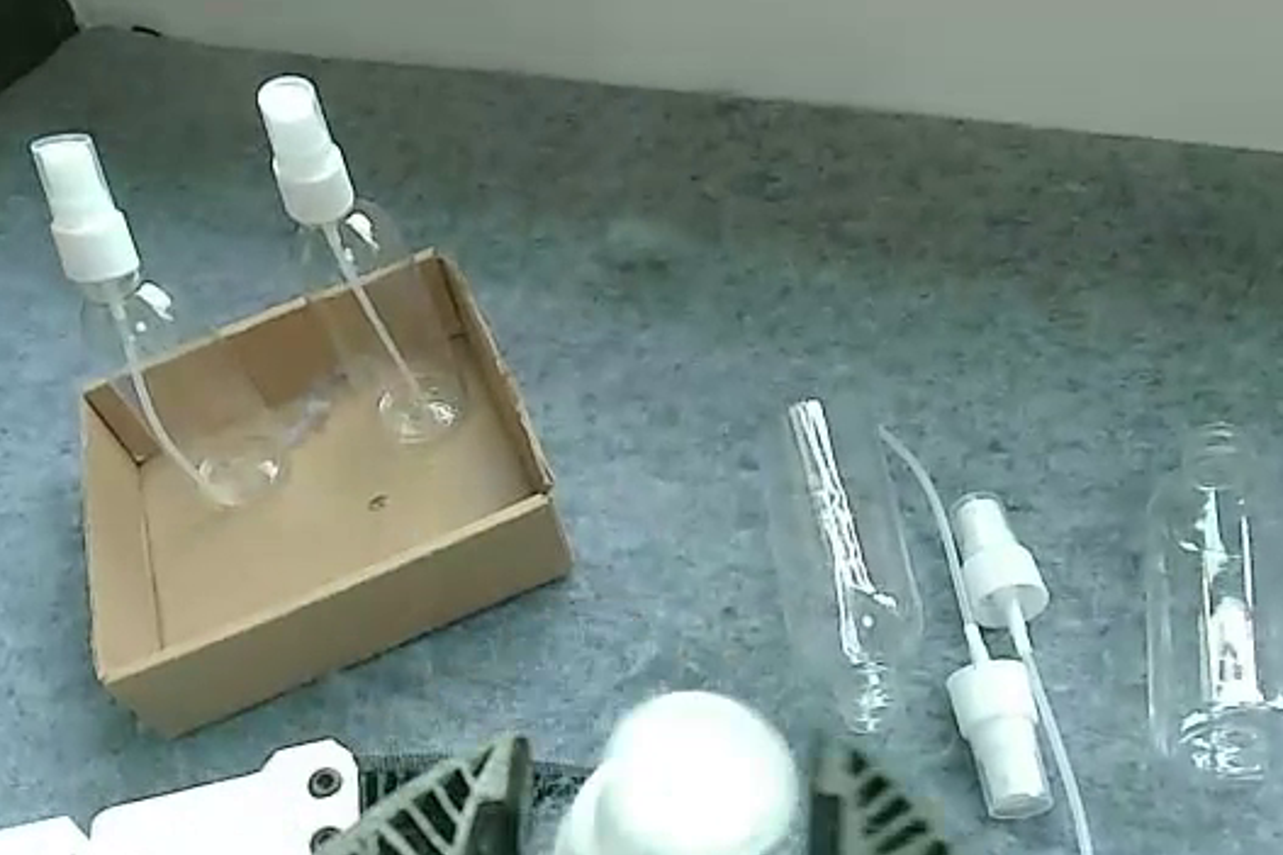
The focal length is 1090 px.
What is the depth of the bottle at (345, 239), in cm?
40.0
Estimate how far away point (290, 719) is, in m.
0.372
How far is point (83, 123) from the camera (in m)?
0.639
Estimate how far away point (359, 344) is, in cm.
39.4
